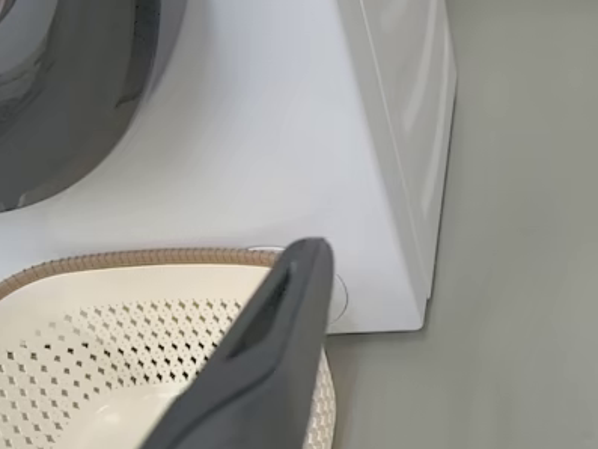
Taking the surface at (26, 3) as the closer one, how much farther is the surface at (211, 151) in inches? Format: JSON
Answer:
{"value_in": 3.7}
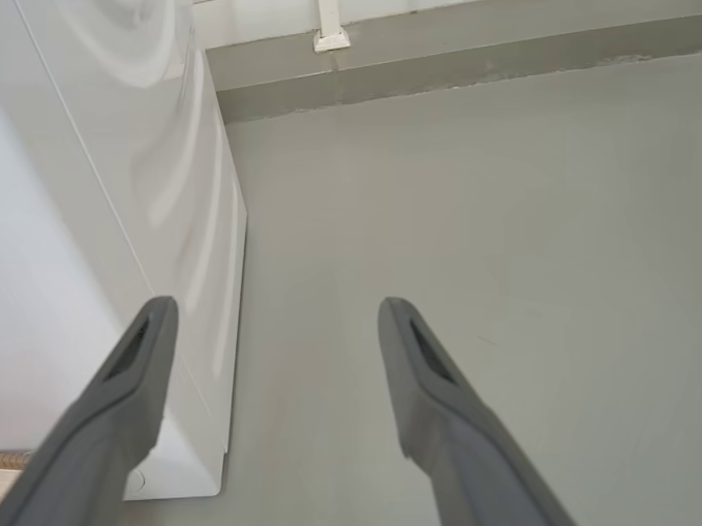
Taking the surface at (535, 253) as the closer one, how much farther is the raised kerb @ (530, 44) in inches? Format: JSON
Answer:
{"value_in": 11.0}
